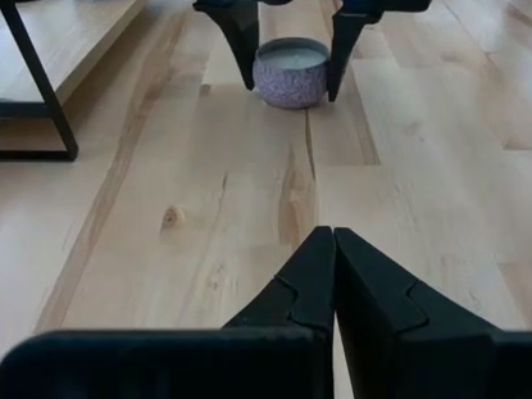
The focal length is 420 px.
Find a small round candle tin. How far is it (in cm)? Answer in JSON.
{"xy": [291, 72], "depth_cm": 29.8}
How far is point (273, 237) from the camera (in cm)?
22.3
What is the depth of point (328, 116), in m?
0.32
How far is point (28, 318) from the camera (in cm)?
18.6
